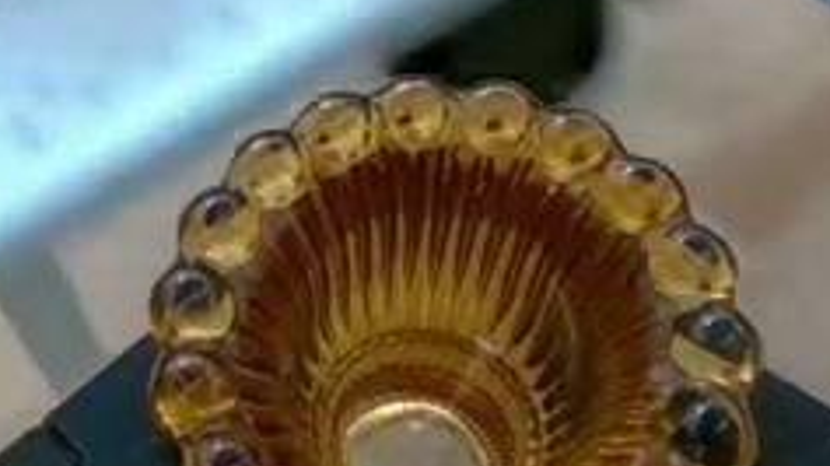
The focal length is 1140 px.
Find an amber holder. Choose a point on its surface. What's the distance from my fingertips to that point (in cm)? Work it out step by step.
Where the fingertips would meet: at (405, 353), depth: about 11.0 cm
Amber holder: at (450, 387), depth: about 9.4 cm
Forward = object depth - fingertip depth = 9.4 - 11.0 = -1.6 cm
Right of the fingertips: about 0.2 cm
Down from the fingertips: about 0.0 cm
Distance = sqrt(forward^2 + right^2 + down^2) = sqrt((-1.6)^2 + 0.2^2 + 0.0^2) = 1.6 cm
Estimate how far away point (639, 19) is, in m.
0.441
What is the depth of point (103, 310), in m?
0.384
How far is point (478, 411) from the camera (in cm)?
9.4
